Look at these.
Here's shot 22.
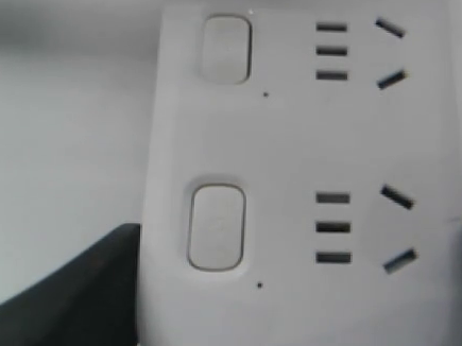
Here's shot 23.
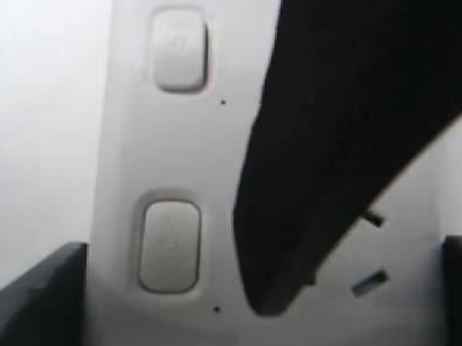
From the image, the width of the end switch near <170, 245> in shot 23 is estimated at 1.1 centimetres.
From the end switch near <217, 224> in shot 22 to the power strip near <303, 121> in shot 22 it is 2.9 centimetres.
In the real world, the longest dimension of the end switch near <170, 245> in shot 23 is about 1.7 centimetres.
